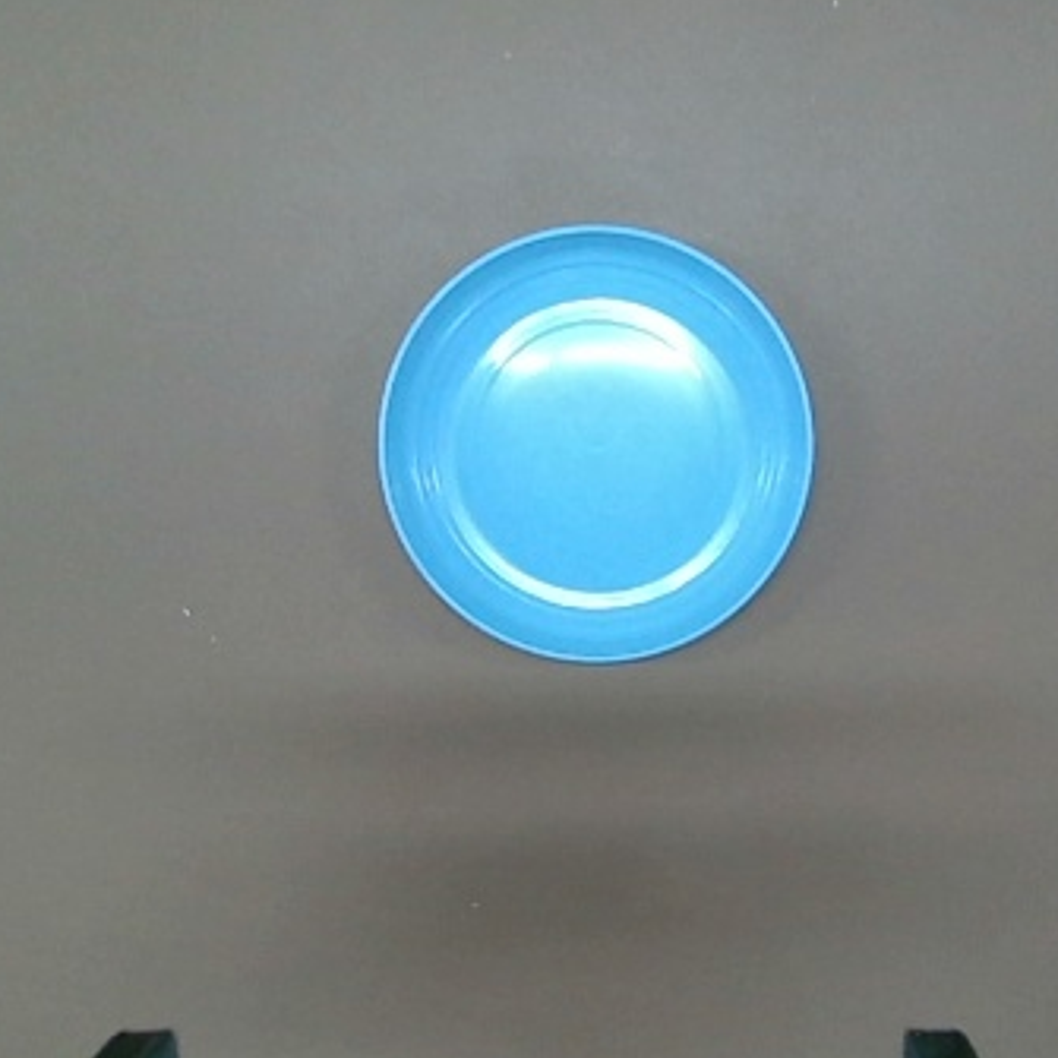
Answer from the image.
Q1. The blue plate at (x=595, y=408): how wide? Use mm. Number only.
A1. 196

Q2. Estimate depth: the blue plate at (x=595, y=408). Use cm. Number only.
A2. 56.9

